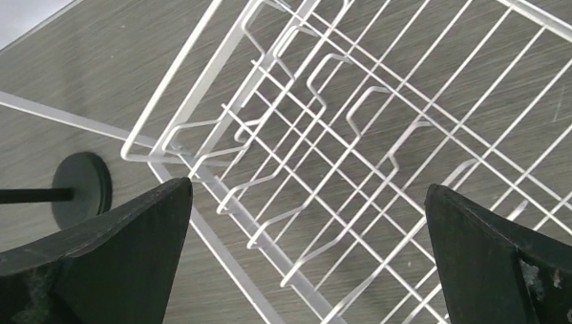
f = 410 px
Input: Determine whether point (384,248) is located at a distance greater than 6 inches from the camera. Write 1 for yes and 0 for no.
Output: 1
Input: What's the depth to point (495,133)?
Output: Approx. 11.9 inches.
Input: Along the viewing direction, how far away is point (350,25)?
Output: Approx. 14.6 inches.
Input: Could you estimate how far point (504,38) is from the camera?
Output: Approx. 11.9 inches.
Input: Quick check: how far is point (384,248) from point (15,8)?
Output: Approx. 24.8 inches.
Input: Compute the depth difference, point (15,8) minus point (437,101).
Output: Approx. 11.7 inches.
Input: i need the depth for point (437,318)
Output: Approx. 11.6 inches.
